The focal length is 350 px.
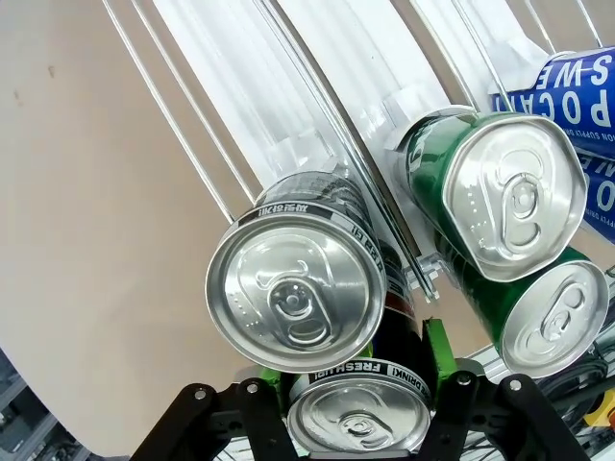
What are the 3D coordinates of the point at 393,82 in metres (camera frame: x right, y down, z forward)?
(0.056, -0.097, 0.204)

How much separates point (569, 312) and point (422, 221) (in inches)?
5.41

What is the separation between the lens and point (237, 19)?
0.658 ft

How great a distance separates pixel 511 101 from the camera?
0.167 m

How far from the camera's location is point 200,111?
0.229 m

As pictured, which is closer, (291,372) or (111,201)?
(291,372)

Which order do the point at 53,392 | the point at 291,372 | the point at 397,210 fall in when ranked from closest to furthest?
the point at 291,372
the point at 397,210
the point at 53,392

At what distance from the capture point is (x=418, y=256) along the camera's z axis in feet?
0.794

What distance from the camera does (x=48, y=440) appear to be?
1370 mm

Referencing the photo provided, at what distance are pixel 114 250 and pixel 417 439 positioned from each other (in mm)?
272

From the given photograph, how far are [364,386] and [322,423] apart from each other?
0.021m

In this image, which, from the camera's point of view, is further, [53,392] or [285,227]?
[53,392]

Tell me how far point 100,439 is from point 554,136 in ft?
1.896

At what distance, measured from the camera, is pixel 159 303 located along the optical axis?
282mm

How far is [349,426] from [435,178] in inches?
3.35

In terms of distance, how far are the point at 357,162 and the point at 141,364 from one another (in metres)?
0.283

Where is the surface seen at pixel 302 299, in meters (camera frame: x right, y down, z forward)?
(-0.001, 0.018, 0.096)

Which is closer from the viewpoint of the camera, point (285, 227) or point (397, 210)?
point (285, 227)

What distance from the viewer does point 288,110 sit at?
0.217m

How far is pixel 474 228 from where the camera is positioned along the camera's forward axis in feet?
0.307

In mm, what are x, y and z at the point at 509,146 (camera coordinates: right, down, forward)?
(58, -25, 86)

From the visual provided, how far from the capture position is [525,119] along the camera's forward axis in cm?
8.2

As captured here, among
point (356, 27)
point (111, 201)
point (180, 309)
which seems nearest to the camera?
point (356, 27)
